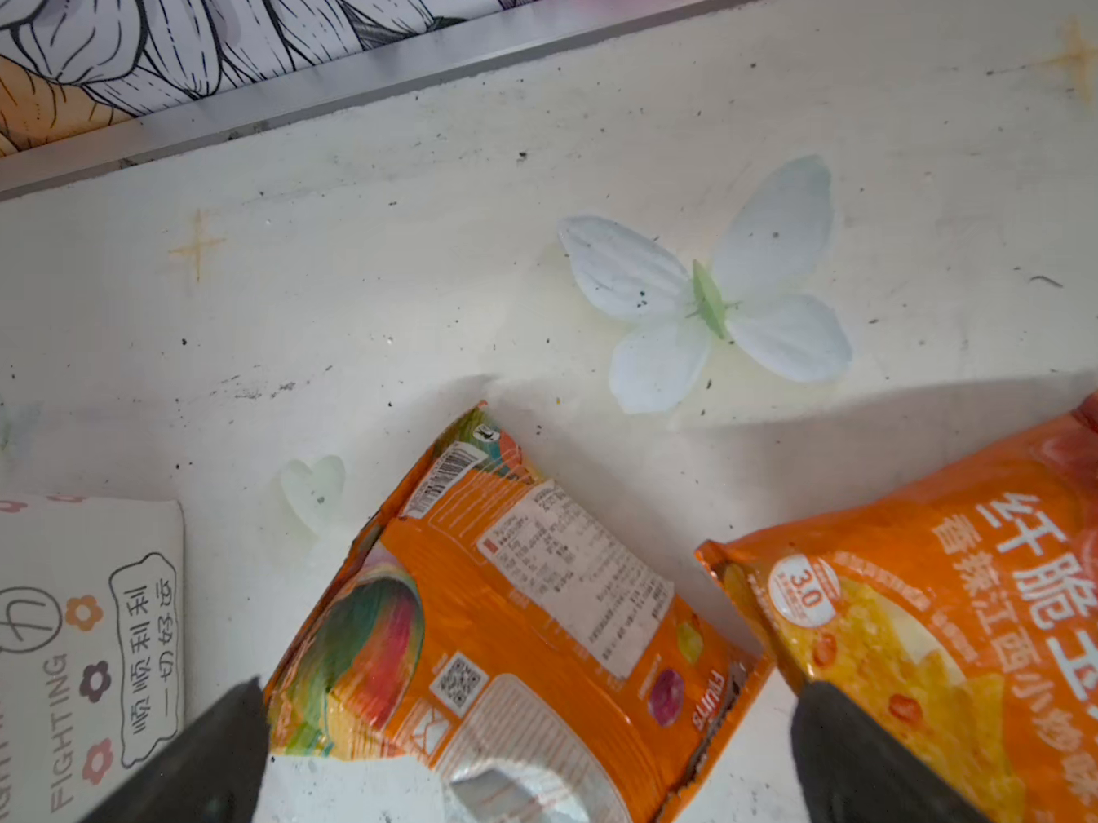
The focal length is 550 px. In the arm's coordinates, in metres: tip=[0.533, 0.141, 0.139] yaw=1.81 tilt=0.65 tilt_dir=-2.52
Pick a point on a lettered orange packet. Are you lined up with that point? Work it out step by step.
Lettered orange packet: at (1048, 611)
Spot straight below the gripper: (592, 608)
Error right in the picture ≈ 0.124 m
Error up in the picture ≈ 0.003 m
Picture right, in the arm's axes = (cos(yaw), sin(yaw)) = (cos(1.81), sin(1.81)) = (-0.237, 0.972)
Picture up, in the arm's axes = (-sin(yaw), cos(yaw)) = (-0.972, -0.237)
Move = error right × picture right + error up × picture up = 0.124 × (-0.237, 0.972) + 0.003 × (-0.972, -0.237) = (-0.032, 0.120) m
Goal = tip + move = (0.533, 0.141) + (-0.032, 0.120) = (0.501, 0.261) m
Distance to move = √((-0.032)² + 0.120²) = 0.124 m
Lined up (within 0.02 m)? 0.124 ≥ 0.02, so no
